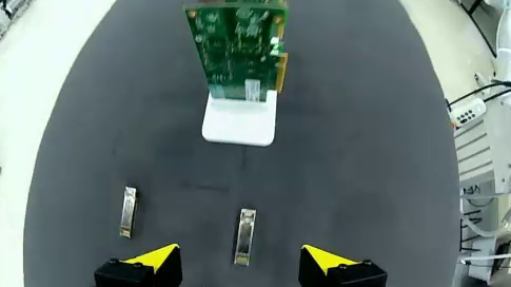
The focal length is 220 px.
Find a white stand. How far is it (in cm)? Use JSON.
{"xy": [238, 122], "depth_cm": 24.4}
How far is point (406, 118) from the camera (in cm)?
24.9
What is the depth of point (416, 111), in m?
0.25
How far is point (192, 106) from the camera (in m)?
0.26
